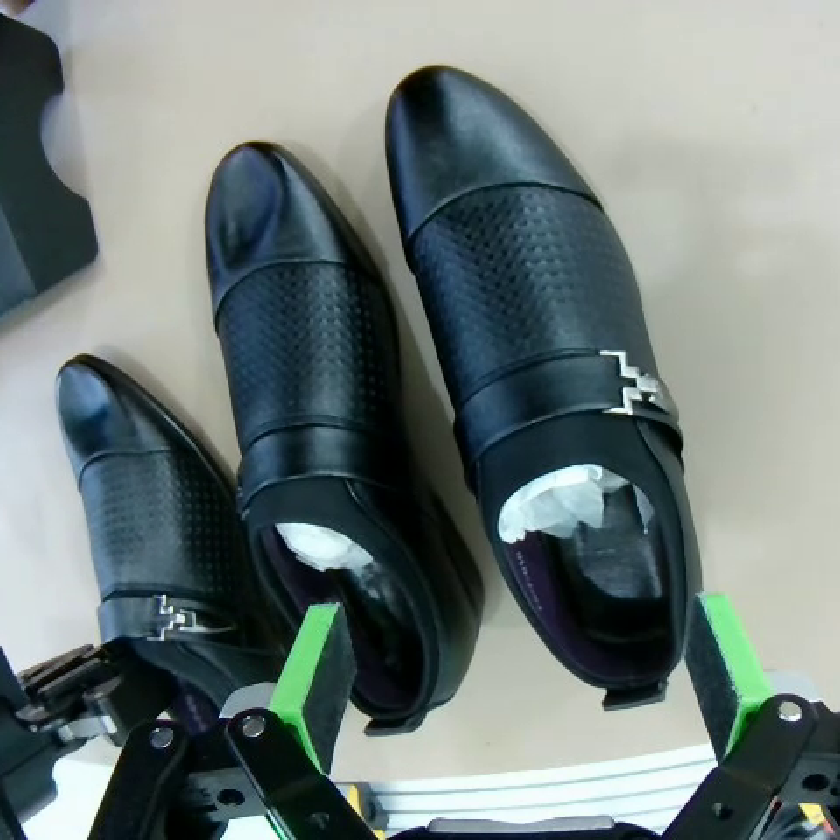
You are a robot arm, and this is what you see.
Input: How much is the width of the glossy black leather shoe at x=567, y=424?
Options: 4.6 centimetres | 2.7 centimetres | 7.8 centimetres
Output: 7.8 centimetres
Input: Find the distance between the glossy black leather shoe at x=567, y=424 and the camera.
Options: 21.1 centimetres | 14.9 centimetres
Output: 21.1 centimetres
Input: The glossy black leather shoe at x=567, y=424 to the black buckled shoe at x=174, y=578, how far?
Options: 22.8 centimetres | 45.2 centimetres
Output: 22.8 centimetres
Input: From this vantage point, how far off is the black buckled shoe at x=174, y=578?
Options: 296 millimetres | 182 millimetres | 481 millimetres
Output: 296 millimetres
